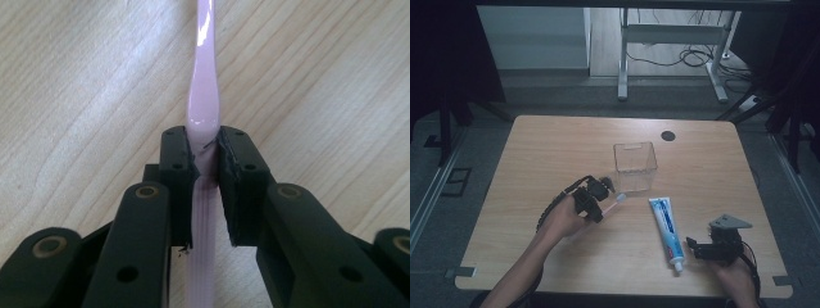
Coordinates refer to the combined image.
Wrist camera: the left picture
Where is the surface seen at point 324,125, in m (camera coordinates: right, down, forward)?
(0.059, -0.014, 0.142)

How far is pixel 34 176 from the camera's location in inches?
4.94

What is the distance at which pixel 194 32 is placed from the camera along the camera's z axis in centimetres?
12.7

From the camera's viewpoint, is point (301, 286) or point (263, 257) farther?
point (263, 257)

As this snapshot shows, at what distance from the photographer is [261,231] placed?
0.08 m

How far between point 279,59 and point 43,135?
116 millimetres

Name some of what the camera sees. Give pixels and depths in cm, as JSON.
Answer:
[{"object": "pink toothbrush", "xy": [204, 97], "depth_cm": 10.0}]

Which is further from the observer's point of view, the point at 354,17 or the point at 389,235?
the point at 354,17

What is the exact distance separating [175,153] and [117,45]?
0.07 meters

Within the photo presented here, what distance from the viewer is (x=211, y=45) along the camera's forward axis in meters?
0.10

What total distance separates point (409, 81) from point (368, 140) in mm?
35

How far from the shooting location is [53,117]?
0.12 m

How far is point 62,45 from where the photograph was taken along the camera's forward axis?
11.9 centimetres

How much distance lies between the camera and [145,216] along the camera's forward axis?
0.07 m

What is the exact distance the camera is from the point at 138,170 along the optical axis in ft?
0.43

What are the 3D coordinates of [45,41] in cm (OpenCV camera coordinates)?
(-7.1, -5.0, 11.8)

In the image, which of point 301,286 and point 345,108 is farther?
point 345,108

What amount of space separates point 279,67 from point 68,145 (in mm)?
106
